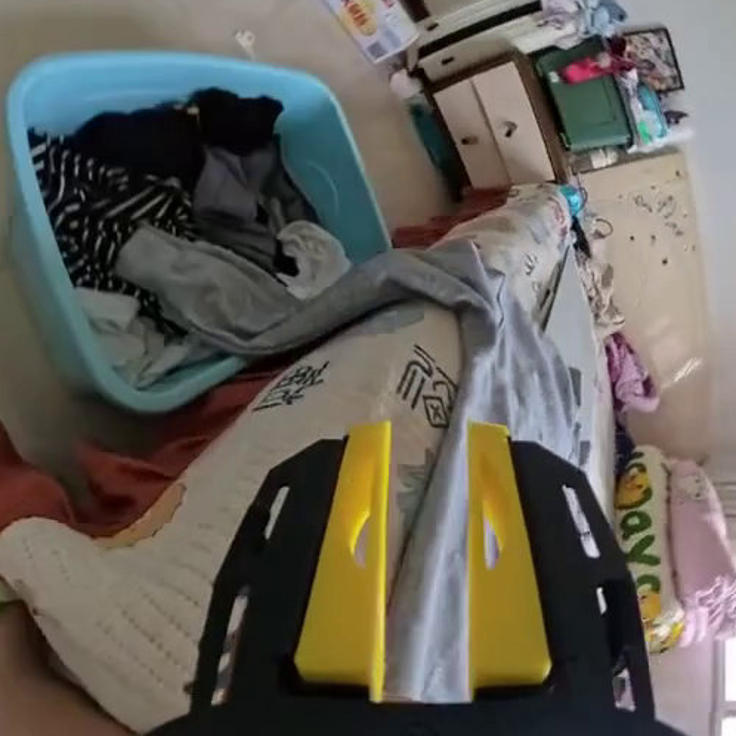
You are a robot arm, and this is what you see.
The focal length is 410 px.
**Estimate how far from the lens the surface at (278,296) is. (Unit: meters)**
0.502 m.

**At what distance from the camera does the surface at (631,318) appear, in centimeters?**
199.2 cm.

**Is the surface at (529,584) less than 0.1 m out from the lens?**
Yes.

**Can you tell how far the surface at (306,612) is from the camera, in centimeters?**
6.6 cm.

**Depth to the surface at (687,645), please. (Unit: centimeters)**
120.5 cm.

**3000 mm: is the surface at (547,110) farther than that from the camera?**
No.

